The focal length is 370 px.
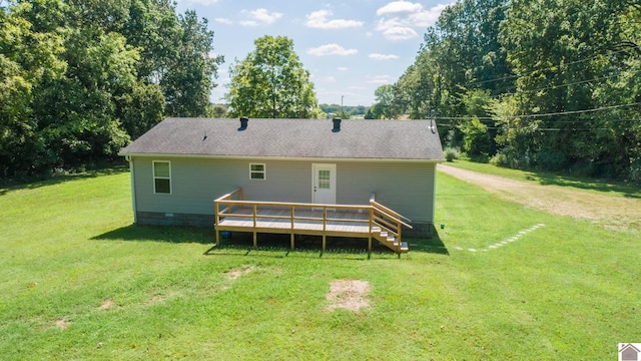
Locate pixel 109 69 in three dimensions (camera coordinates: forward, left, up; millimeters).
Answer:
(28062, 16094, 8448)

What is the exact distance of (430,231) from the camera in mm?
12703

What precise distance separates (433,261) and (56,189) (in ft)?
70.9

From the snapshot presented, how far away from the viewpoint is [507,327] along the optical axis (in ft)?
22.4

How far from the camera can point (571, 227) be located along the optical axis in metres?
14.1

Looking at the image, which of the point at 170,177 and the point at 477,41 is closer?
the point at 170,177

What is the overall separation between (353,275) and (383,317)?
83.7 inches

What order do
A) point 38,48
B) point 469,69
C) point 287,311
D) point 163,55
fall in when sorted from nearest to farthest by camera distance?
point 287,311 < point 38,48 < point 163,55 < point 469,69

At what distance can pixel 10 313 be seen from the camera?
7328 mm

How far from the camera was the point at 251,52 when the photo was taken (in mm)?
36906

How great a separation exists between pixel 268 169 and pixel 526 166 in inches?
1067

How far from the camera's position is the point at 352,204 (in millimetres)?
12969

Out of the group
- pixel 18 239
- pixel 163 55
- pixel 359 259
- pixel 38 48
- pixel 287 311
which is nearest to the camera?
pixel 287 311

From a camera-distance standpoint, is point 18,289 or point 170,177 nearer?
point 18,289

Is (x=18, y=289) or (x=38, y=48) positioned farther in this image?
(x=38, y=48)

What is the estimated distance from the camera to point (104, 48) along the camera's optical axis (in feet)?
90.0

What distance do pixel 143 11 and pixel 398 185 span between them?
31402 millimetres

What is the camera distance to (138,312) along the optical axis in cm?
732

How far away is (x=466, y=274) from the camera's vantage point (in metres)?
9.42

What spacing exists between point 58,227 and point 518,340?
15506 millimetres

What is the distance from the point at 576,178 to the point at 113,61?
35.6 meters

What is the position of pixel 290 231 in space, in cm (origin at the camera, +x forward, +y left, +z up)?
(1151, 92, -158)

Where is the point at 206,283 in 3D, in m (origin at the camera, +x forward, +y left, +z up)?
(8.70, 2.69, -2.43)
